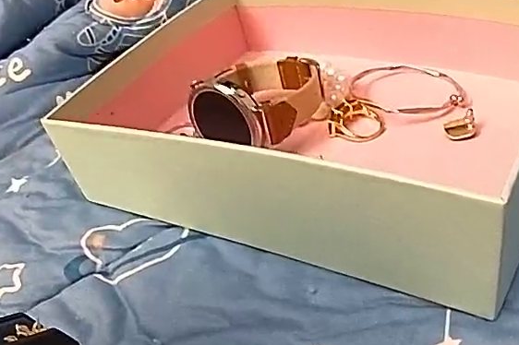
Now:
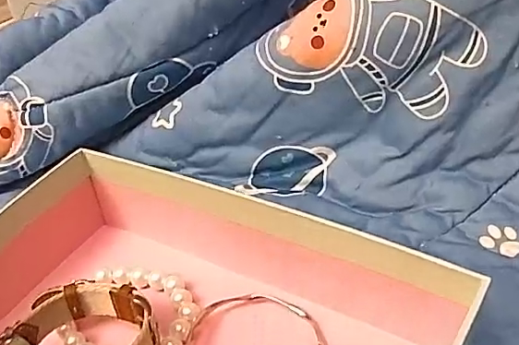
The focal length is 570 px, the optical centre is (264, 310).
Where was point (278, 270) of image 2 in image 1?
[411, 43]
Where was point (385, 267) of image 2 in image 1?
[499, 14]
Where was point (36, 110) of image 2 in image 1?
out of view
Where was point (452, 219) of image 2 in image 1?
out of view
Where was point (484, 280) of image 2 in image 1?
out of view
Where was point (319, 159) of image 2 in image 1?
out of view
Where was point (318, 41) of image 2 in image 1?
out of view
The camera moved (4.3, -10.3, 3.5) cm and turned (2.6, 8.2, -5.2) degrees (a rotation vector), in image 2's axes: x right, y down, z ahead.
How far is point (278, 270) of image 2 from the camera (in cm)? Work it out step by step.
Match in image 1: (411, 43)
Lens distortion: too large to triangulate
Depth ≈ 24.3 cm
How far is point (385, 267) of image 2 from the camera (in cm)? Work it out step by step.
Match in image 1: (499, 14)
Lens distortion: too large to triangulate
Depth ≈ 20.7 cm
